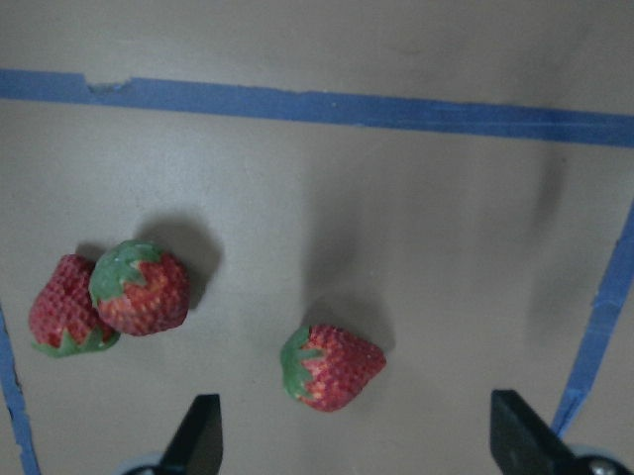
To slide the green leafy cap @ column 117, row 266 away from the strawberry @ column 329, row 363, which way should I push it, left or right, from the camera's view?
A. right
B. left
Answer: B.
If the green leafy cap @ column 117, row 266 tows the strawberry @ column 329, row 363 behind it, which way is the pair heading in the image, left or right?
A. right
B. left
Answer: B.
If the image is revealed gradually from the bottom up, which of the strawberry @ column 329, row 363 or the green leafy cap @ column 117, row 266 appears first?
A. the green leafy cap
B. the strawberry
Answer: B.
